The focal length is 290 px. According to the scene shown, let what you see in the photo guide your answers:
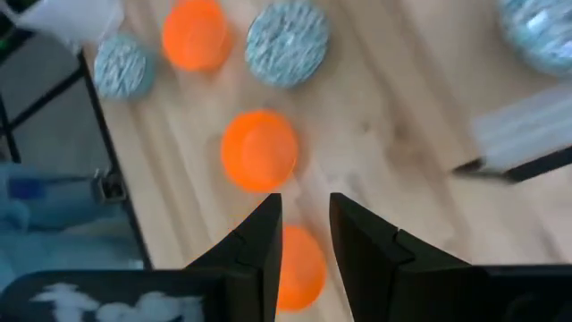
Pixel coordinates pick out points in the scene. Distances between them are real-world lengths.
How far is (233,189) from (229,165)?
5.5cm

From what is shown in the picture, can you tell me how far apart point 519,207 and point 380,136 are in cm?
18.4

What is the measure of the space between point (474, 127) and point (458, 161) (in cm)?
4.6

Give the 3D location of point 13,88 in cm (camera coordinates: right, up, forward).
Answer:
(-187.9, 49.1, 199.7)

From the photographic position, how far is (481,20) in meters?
0.364

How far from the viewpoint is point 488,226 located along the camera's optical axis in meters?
0.356

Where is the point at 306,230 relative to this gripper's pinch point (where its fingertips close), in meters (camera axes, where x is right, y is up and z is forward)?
(0.022, -0.087, 0.324)

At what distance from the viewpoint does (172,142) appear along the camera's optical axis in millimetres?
521

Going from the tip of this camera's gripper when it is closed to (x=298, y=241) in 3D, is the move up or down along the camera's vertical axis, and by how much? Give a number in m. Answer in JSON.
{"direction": "down", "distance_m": 0.104}

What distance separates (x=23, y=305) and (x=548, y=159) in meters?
0.456

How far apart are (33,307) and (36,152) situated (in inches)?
96.74

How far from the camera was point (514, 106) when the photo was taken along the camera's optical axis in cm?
34.9

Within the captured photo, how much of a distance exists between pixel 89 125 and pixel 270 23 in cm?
175.6

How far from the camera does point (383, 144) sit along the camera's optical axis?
400 mm

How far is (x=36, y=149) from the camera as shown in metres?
1.895

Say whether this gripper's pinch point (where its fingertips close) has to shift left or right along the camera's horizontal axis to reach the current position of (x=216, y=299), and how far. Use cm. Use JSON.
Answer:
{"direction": "left", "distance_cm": 1.9}

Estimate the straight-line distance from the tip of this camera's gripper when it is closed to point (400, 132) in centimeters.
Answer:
32.5

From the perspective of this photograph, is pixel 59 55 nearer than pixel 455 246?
No

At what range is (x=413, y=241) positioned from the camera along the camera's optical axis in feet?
0.225

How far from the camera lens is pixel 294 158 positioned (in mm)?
438

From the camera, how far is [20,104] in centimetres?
196.9

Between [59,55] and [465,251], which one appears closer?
[465,251]

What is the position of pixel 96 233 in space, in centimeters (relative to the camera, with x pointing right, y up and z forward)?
(-64.1, -25.0, 98.4)

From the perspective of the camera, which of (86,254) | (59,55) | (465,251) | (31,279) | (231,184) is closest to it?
(31,279)

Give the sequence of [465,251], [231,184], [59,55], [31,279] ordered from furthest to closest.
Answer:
[59,55] → [231,184] → [465,251] → [31,279]

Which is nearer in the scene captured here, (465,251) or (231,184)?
(465,251)

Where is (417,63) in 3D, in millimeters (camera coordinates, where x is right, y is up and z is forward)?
(179, 129, 388)
